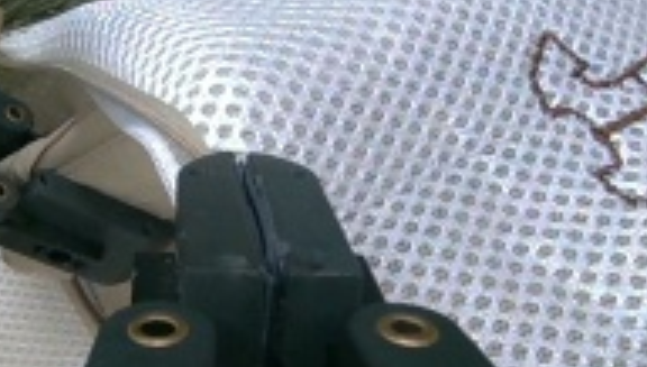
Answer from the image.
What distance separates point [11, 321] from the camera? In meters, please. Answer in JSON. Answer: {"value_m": 0.20}
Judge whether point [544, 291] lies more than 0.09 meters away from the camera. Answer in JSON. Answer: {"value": true}
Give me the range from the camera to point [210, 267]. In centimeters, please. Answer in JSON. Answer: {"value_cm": 8}
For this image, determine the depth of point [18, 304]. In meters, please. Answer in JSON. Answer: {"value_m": 0.20}
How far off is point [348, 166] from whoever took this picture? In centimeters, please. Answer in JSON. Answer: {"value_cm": 15}
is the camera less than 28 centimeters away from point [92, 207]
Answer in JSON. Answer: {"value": true}
